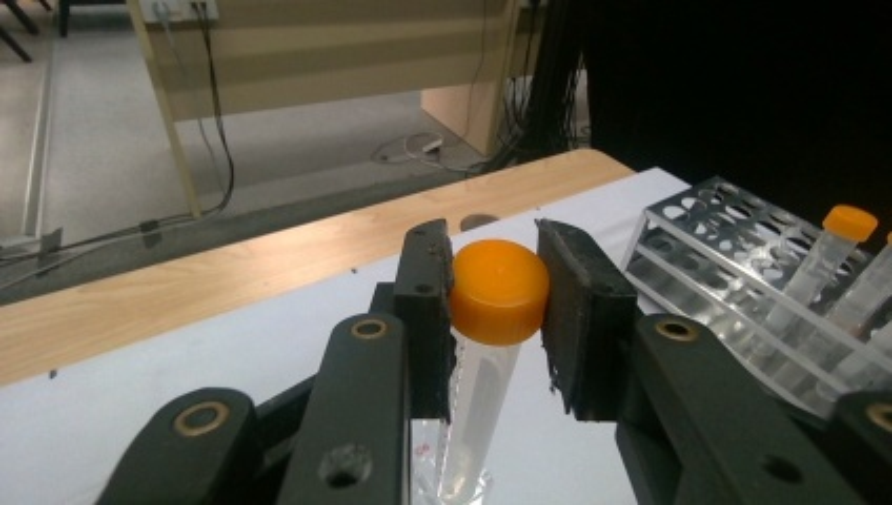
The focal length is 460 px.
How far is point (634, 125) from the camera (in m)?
1.312
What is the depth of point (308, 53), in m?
1.357
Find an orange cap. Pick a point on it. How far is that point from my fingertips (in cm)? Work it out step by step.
Where the fingertips would meet: pixel (486, 260), depth ≈ 11.2 cm
Orange cap: pixel (499, 289), depth ≈ 8.1 cm
Ahead = object depth − fingertip depth = 8.1 − 11.2 = -3.1 cm
Right of the fingertips ≈ 0.0 cm
Down from the fingertips ≈ 0.5 cm
Distance = √(ahead² + right² + down²) = √((-3.1)² + 0.0² + 0.5²) = 3.1 cm
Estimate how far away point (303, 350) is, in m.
0.306
